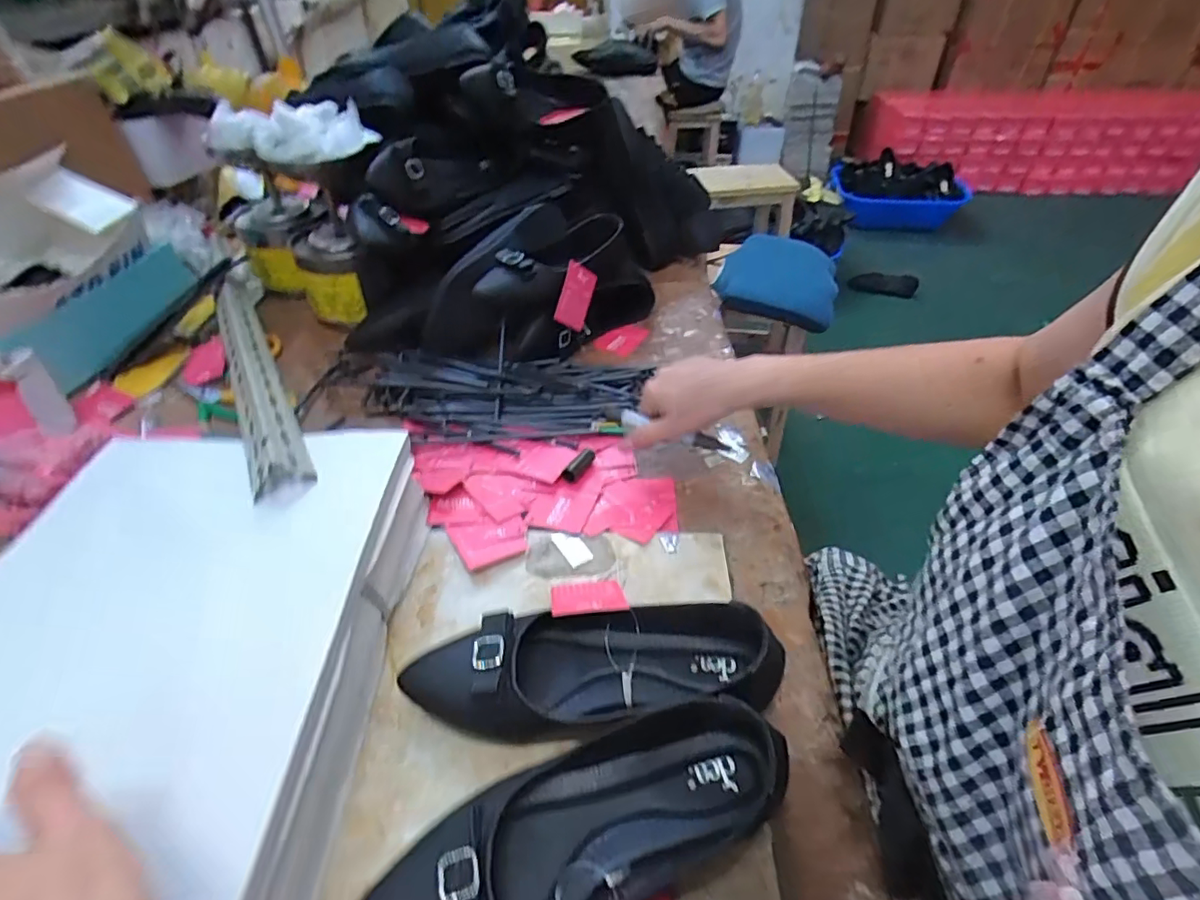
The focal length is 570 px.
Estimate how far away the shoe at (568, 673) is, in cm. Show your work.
Edge pixels: (398, 680), (786, 663)
Physical size across the line of sight ≈ 26.1 cm
Apparent size = √((786 - 398)² + (680 - 663)²) = 388 px
Depth = focal length × physical size / apparent size = 570 × 26.1 / 388 = 38.3 cm
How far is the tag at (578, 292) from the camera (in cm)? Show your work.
Edge pixels: (584, 266), (567, 328)
Physical size across the line of sight ≈ 8.0 cm
Apparent size = √((584 - 567)² + (328 - 266)²) = 64 px
Depth = focal length × physical size / apparent size = 570 × 8.0 / 64 = 71.2 cm
